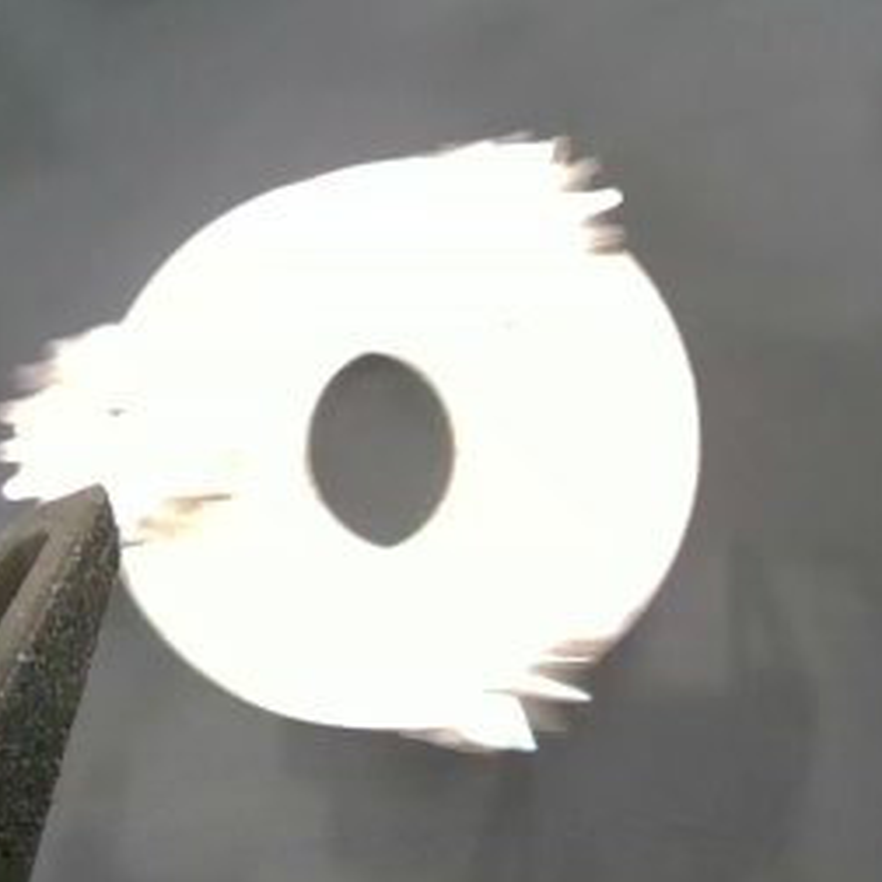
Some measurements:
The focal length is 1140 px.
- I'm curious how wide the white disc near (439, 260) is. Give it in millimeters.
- It measures about 145 mm.
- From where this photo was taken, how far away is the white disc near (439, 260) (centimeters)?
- That's 27.9 cm.
